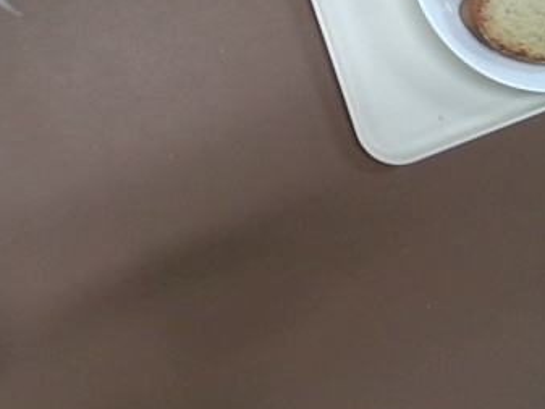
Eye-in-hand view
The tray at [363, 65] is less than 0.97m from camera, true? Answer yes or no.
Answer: yes
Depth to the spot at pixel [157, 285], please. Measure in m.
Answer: 0.474m
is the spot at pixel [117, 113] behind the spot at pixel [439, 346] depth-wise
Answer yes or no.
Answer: no
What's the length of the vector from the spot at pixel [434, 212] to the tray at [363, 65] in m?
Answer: 0.126m
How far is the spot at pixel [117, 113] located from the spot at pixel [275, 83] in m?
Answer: 0.118m
